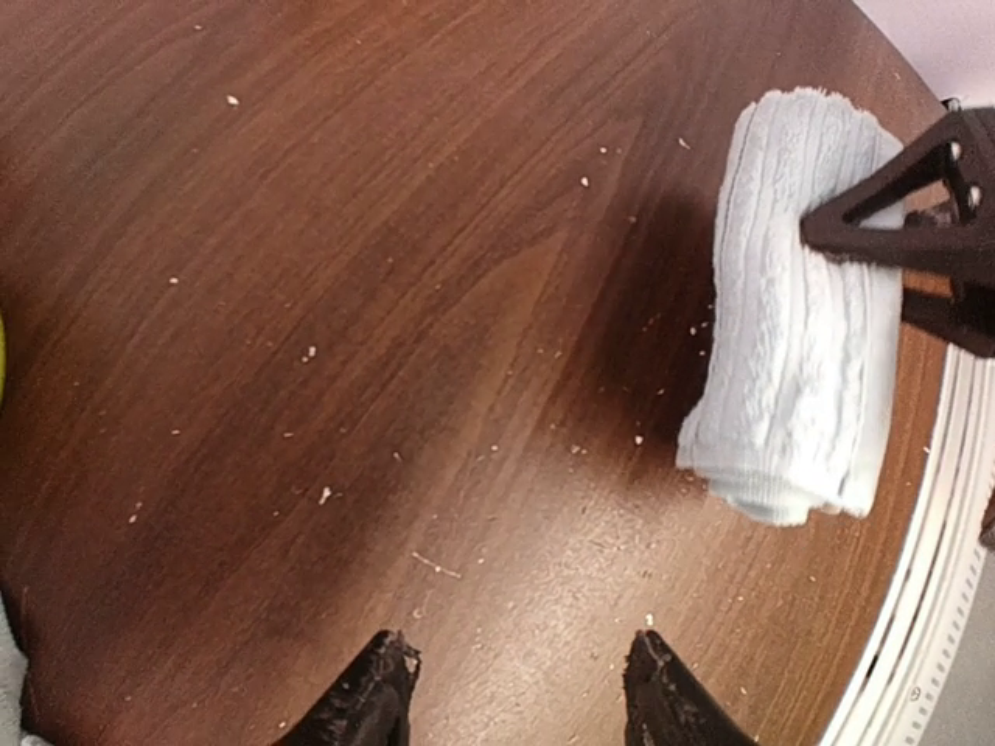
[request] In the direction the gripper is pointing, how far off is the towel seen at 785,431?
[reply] Roughly 5.6 cm.
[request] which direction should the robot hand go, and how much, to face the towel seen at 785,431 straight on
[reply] Right: 7.7 cm, then up: 2.0 cm.
